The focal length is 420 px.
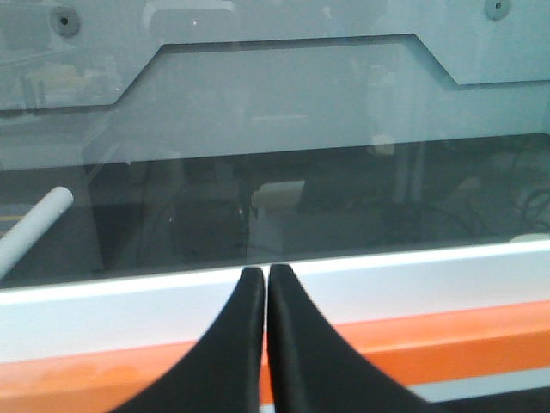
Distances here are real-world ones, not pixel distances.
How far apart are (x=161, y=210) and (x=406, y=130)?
0.602 m

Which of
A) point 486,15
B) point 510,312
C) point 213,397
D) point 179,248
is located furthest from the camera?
point 486,15

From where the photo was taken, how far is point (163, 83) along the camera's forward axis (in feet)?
2.895

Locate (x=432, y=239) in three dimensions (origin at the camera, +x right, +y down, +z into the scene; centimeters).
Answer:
(22.0, 6.8, 56.1)

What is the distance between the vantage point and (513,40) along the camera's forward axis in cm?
91.6

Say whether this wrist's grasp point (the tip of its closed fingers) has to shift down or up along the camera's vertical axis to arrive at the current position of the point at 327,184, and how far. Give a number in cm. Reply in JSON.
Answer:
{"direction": "up", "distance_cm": 3.6}

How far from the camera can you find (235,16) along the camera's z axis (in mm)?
831

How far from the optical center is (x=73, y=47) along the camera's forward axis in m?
0.816

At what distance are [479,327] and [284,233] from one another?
1.247 feet

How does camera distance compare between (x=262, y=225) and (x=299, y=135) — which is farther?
(x=299, y=135)

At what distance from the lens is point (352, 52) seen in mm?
903

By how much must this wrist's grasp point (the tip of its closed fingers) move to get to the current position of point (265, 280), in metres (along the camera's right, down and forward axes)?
(0.000, 0.013, 0.076)

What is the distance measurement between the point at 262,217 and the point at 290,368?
575mm

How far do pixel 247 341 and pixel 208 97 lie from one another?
33.91 inches

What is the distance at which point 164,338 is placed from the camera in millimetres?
219

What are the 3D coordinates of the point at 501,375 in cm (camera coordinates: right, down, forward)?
(13.1, 10.4, 23.6)

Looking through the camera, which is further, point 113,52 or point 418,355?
point 113,52

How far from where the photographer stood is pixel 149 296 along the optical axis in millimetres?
208

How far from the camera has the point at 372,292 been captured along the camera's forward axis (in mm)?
223

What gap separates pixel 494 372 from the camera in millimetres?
220

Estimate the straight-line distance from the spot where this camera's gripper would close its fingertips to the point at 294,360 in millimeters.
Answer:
49

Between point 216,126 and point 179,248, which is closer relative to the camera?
point 179,248

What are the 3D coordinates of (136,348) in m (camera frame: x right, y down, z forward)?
(-0.066, 0.082, 0.218)

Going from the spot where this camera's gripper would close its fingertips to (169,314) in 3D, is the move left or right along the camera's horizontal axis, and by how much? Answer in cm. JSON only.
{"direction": "left", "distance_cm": 4.9}

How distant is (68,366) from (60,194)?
19.82 inches

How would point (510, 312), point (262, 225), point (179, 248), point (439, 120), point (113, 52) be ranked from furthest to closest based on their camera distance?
1. point (439, 120)
2. point (113, 52)
3. point (262, 225)
4. point (179, 248)
5. point (510, 312)
